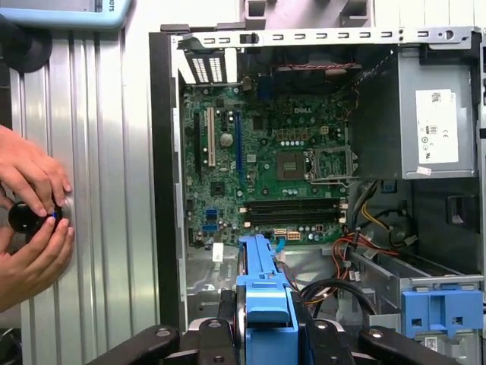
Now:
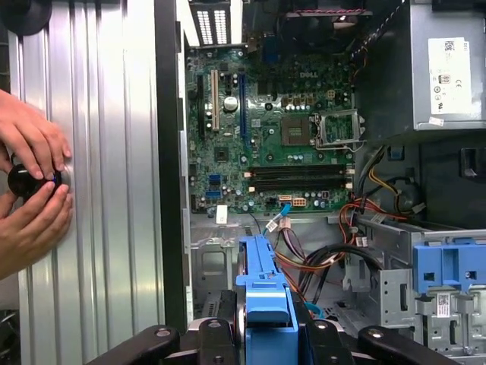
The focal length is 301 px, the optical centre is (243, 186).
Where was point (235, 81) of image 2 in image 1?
[231, 118]
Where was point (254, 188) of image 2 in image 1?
[249, 223]
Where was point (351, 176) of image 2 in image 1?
[345, 210]
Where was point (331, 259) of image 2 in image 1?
[324, 293]
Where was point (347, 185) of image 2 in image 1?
[340, 220]
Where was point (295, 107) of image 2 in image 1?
[290, 143]
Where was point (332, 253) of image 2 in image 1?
[326, 287]
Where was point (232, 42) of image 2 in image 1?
[228, 81]
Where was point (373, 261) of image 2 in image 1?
[364, 300]
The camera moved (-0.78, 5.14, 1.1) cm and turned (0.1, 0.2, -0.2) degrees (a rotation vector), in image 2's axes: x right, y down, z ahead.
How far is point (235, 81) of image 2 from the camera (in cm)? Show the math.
In image 1: (231, 118)
Lens distortion: small
Without the rotation = (231, 118) rotated by (-0.1, -0.2, 0.2) degrees = (230, 118)
Disparity in y = 118 - 81 = 37 px
Pixels from centre = 118 - 186 = -68 px
Depth = (focal length * move down - pixels from centre * move ahead) / disparity = (301 * 5.14 - (-68) * 1.1) / 37 = (1547.14 - (-74.8)) / 37 = 1621.94 / 37 = 43.8 cm
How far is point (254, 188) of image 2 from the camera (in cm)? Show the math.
In image 1: (249, 223)
Lens distortion: small
Without the rotation = (249, 223) rotated by (-0.1, -0.2, 0.2) degrees = (248, 224)
Disparity in y = 224 - 188 = 36 px
Pixels from centre = 224 - 186 = 38 px
Depth = (focal length * move down - pixels from centre * move ahead) / disparity = (301 * 5.14 - 38 * 1.1) / 36 = (1547.14 - 41.8) / 36 = 1505.34 / 36 = 41.8 cm
